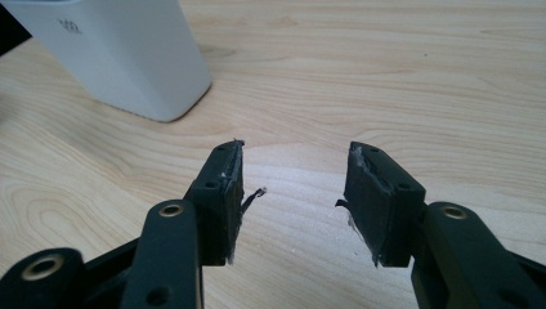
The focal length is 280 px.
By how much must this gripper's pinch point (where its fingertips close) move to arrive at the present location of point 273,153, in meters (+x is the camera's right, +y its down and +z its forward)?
(-0.008, -0.007, 0.091)

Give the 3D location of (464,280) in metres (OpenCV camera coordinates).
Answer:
(0.035, 0.023, 0.051)

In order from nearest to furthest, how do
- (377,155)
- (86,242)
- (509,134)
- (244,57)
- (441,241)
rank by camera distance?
1. (441,241)
2. (377,155)
3. (509,134)
4. (86,242)
5. (244,57)

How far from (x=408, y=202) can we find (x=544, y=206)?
127 millimetres

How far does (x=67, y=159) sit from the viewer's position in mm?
256

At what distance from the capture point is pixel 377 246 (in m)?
0.079

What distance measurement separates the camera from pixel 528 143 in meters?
0.165

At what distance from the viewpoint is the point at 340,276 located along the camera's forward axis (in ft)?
0.474

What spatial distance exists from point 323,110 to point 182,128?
4.81 inches

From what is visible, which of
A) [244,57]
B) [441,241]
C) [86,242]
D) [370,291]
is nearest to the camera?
[441,241]

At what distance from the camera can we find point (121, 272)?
0.213 feet

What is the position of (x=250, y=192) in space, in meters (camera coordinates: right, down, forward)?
(-0.015, 0.026, 0.188)

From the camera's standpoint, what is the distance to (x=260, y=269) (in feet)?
0.508

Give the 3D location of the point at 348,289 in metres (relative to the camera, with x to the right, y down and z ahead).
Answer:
(0.038, 0.068, 0.140)

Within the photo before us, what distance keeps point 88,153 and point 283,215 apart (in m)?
0.197

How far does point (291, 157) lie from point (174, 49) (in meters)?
0.125

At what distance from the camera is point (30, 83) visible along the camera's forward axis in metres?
0.381

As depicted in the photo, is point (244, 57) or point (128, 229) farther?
point (244, 57)

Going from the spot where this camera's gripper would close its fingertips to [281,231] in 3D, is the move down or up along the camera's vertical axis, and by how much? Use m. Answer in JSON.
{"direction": "down", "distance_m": 0.039}

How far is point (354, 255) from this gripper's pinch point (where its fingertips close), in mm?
69

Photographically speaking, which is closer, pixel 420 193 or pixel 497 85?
pixel 420 193

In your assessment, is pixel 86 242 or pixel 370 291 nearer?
pixel 370 291

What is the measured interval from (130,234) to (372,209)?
0.552ft

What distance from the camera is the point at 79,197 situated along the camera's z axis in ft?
0.724

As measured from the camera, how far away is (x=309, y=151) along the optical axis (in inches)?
7.79

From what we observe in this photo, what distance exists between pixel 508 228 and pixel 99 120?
0.335 meters

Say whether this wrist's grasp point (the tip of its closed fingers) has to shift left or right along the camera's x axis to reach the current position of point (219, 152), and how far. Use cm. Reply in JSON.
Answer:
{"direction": "left", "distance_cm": 2.7}
